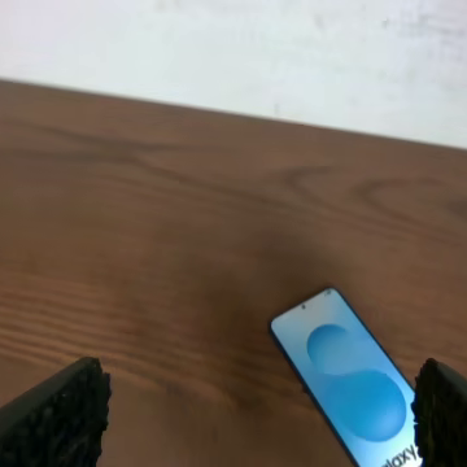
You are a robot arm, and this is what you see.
Operator: I want to know the distance between the gripper fingertips and the phone. Tell me briefly.
Robot: Looks like 274 millimetres.
